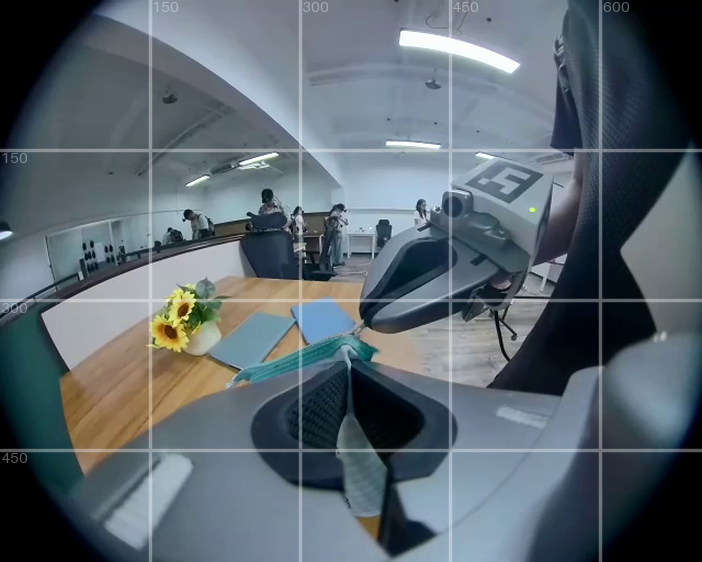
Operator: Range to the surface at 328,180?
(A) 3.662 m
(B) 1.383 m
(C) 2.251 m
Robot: A
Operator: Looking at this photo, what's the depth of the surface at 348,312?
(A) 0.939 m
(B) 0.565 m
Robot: B
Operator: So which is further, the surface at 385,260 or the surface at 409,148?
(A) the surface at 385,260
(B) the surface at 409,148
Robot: B
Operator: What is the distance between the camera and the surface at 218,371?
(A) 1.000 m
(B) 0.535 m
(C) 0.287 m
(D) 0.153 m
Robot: C
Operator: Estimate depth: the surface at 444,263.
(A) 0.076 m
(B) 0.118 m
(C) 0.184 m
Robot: B
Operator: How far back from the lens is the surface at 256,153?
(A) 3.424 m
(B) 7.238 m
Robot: A
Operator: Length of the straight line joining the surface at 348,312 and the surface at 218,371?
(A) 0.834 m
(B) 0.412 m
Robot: B
